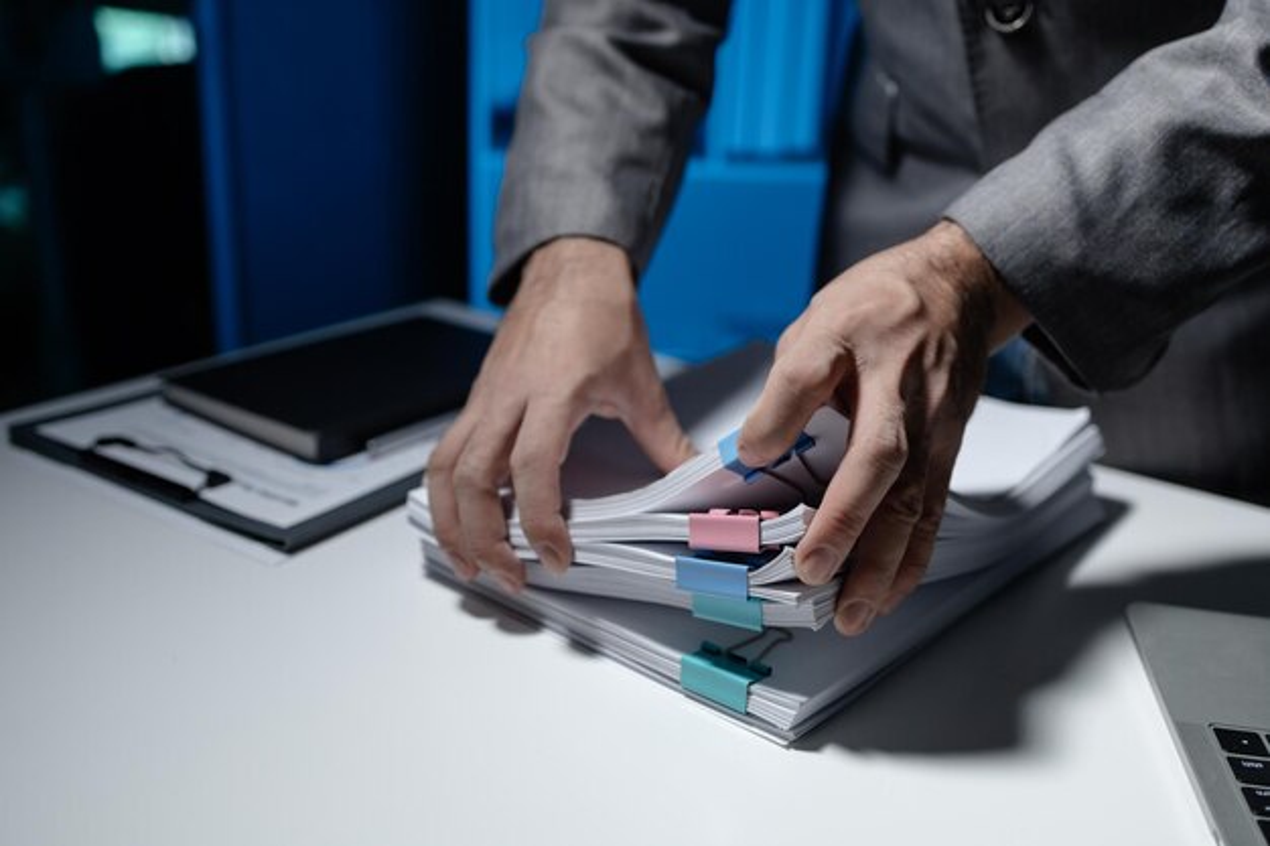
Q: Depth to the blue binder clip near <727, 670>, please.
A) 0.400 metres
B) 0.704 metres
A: B) 0.704 metres
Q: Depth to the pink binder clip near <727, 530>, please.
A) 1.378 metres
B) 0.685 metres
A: B) 0.685 metres
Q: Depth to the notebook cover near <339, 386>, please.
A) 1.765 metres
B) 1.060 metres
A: B) 1.060 metres
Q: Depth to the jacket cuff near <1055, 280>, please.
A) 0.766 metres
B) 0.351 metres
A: A) 0.766 metres
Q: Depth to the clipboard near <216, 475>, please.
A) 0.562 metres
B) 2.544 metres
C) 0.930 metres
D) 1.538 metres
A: C) 0.930 metres
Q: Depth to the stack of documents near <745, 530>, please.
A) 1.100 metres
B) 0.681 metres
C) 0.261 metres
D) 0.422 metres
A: B) 0.681 metres
